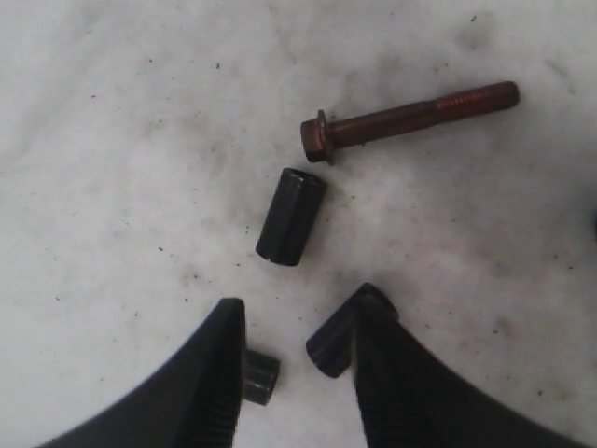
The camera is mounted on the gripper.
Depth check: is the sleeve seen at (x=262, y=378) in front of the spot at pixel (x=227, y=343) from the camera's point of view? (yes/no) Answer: no
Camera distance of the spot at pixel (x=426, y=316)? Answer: 6.9 inches
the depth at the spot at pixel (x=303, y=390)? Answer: 7.3 inches
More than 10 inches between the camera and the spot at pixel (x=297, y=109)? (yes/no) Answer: no
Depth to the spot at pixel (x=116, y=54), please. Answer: 7.2 inches
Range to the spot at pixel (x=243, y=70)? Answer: 6.9 inches
